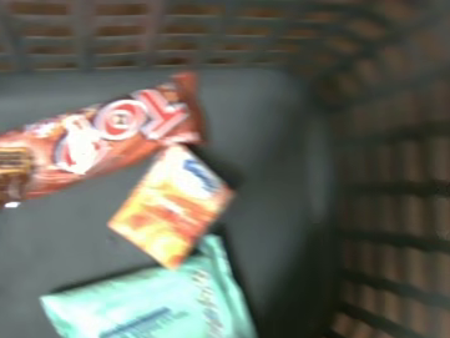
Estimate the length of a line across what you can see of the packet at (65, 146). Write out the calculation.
Physical size: about 4.3 cm
Endpoints: (56, 116), (77, 181)
Apparent size = sqrt((77 - 56)^2 + (181 - 116)^2) = 68 px
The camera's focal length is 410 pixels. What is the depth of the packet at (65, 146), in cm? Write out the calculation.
Depth = focal length * physical size / apparent size = 410 * 4.3 / 68 = 25.9 cm
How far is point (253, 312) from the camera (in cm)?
32.6
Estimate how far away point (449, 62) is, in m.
0.198
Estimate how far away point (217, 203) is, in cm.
28.2
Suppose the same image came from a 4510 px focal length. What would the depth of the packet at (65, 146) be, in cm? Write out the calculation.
Depth = focal length * physical size / apparent size = 4510 * 4.3 / 68 = 285.2 cm
